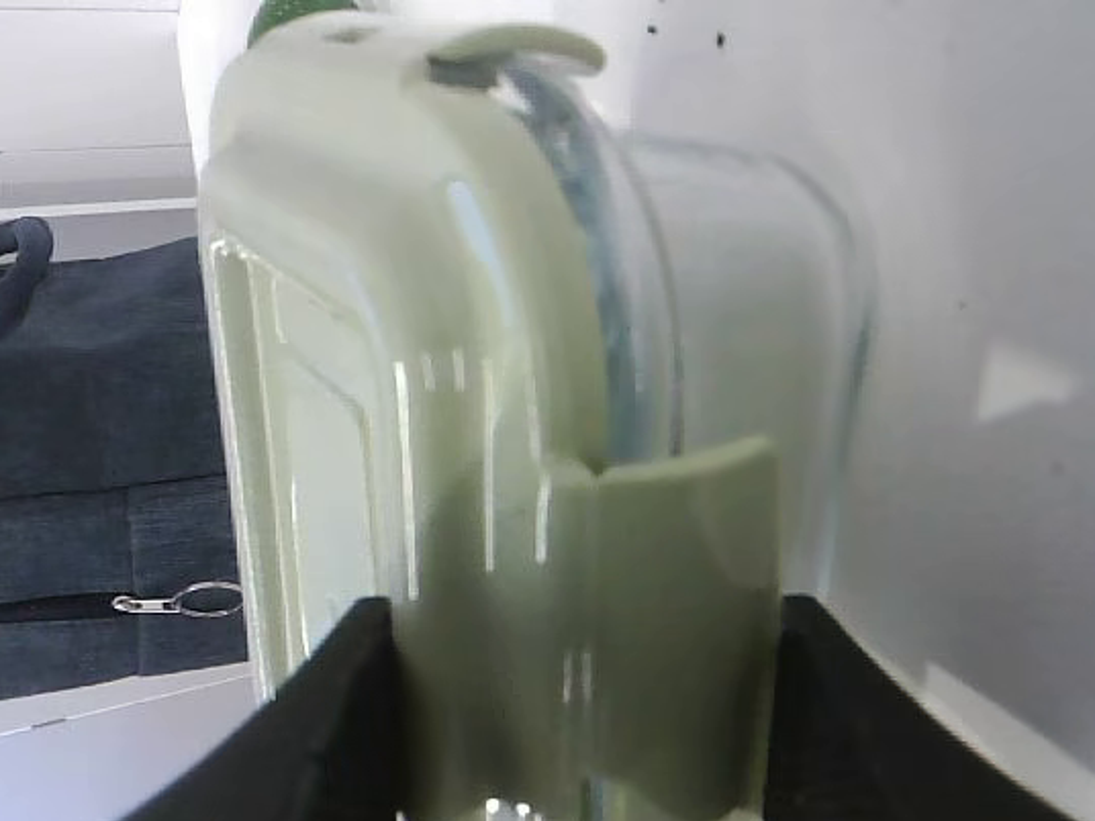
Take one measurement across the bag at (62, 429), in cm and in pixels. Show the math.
Physical span ≈ 19.7 cm
Endpoints: (39, 221), (90, 682)
Span in the image = √((90 − 39)² + (682 − 221)²) = 464 px
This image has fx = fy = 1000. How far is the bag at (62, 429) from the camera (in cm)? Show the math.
Depth = focal length × physical span ÷ span in the image = 1000 × 19.7 ÷ 464 = 42.5 cm
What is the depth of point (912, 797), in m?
0.076
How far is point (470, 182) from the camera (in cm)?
8.9
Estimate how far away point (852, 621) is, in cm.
13.3
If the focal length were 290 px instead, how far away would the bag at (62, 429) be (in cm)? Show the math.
Depth = focal length × physical span ÷ span in the image = 290 × 19.7 ÷ 464 = 12.3 cm
